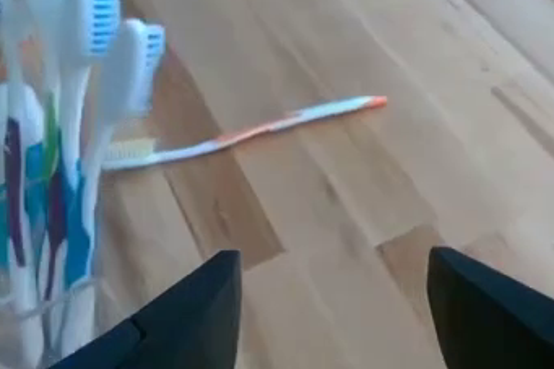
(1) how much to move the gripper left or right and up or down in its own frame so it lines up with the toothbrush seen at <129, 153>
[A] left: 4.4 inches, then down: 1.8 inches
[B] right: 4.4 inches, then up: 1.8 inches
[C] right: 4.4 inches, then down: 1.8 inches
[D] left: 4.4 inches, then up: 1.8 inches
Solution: [A] left: 4.4 inches, then down: 1.8 inches
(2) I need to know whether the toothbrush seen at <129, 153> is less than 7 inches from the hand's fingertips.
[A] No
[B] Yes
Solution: [A] No
